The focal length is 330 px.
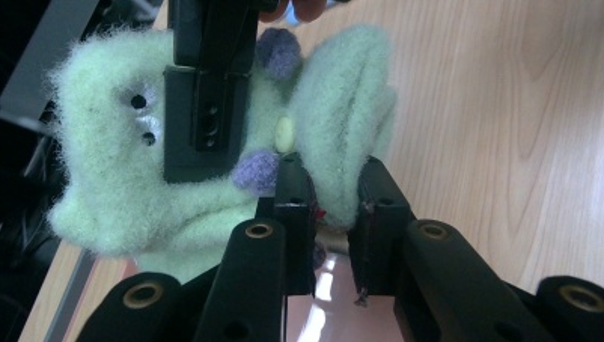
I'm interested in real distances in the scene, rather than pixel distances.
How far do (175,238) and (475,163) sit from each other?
20.3cm

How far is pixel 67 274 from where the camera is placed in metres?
0.38

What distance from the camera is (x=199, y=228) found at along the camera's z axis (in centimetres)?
9.8

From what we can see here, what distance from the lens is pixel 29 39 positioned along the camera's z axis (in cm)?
135.0

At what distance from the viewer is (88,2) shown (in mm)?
1316

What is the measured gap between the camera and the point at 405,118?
10.11 inches

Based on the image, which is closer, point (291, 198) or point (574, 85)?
point (291, 198)

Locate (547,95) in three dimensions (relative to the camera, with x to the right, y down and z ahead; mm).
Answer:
(163, -50, 218)

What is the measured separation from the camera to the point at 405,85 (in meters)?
0.27

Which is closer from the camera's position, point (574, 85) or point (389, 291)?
point (389, 291)

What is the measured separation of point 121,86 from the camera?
0.337 feet

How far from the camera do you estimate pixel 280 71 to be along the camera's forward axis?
0.10 metres

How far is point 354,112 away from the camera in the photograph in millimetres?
88

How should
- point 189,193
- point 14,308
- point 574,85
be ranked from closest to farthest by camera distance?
point 189,193 → point 574,85 → point 14,308

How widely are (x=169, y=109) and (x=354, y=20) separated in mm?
267

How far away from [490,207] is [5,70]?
5.948 ft

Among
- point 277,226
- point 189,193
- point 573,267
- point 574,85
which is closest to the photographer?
point 277,226

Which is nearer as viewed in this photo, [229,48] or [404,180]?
[229,48]

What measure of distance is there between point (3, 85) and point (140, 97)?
1759mm

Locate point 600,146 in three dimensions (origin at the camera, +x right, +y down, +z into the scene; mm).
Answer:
(178, -14, 197)

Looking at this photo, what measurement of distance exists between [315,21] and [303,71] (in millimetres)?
259

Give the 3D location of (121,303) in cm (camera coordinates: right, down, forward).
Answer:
(-3.0, 2.2, 5.3)

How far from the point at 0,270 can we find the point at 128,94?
1.78 metres
